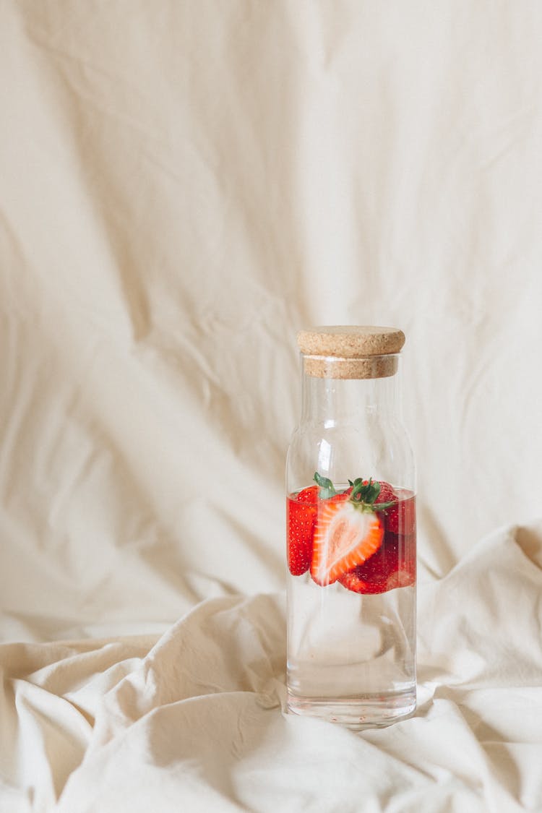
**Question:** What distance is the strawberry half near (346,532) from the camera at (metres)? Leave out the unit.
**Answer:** 1.057

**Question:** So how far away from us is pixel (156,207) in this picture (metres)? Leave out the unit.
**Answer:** 1.272

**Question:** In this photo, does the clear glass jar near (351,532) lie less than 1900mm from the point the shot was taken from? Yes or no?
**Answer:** Yes.

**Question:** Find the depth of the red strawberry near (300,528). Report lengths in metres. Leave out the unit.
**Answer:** 1.079

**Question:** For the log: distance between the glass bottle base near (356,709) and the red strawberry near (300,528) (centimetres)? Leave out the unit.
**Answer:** 12.7

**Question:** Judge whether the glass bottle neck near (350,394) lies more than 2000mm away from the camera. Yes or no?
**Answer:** No.

